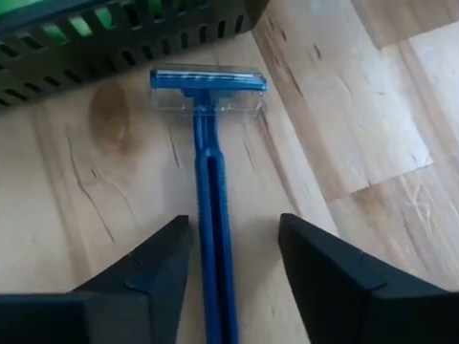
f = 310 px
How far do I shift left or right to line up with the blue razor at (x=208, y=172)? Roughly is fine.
11 mm left, approximately.

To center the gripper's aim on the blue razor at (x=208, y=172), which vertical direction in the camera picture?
Needs to go up.

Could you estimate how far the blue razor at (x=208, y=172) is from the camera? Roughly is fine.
Maybe 109 mm.

